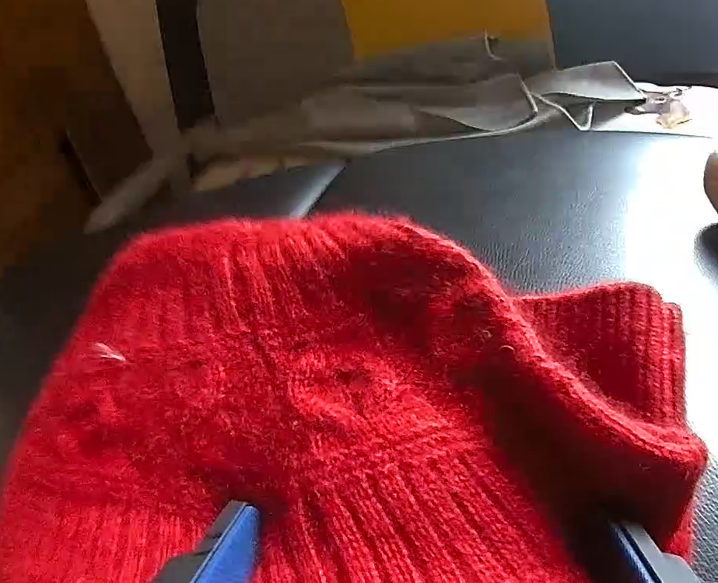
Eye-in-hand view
Of point (143,106) and point (186,446), the camera is farther from point (143,106).
Of point (288,101) and point (344,577), the camera is farther from point (288,101).
Of point (479,56) and point (585,103), the camera is farther from point (479,56).
Measured in 3D, the distance from point (585,103) to point (288,101) is 614 millimeters.
Seen from the camera, point (388,123) lies at a depth of 717 millimeters.
